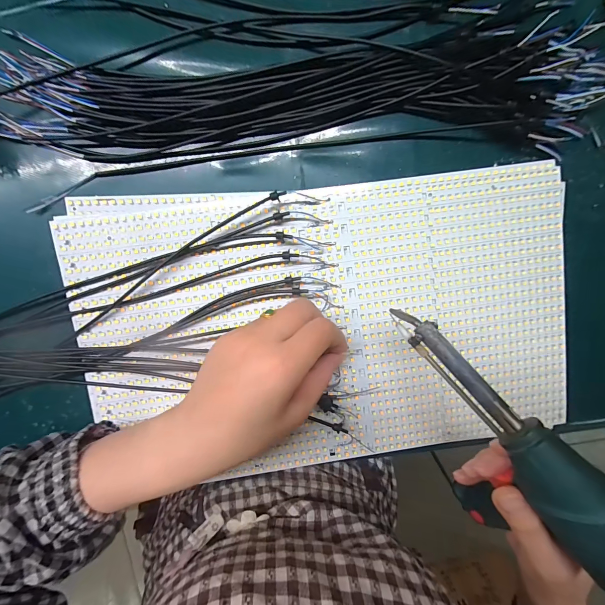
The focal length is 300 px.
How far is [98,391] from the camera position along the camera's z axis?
0.260m

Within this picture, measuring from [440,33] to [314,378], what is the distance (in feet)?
0.920

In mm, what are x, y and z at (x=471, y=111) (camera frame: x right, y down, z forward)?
(137, -153, 249)

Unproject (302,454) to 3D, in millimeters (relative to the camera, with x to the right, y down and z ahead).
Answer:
(0, 142, 275)

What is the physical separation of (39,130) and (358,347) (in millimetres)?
304

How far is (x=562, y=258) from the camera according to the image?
265 millimetres

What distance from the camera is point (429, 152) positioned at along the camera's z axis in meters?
0.261

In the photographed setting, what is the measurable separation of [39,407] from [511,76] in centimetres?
46.7

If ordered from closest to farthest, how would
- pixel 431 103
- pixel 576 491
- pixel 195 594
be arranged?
pixel 576 491 → pixel 195 594 → pixel 431 103

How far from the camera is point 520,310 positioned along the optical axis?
10.57 inches

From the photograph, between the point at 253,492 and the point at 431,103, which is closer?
the point at 431,103

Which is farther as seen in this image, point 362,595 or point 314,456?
point 314,456

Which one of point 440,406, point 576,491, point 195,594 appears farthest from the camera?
point 440,406

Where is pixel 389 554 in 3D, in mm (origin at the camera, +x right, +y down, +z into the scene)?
(64, 185, 212)

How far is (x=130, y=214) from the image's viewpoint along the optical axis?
253 millimetres

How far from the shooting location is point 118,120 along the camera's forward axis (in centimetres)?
23.8

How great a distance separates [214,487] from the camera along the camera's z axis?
0.305 meters

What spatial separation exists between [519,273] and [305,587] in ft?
0.950

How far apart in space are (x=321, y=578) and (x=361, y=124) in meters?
0.333

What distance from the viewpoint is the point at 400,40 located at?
0.250 metres

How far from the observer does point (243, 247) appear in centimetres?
25.6

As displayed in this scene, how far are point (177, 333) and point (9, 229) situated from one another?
22.6 cm
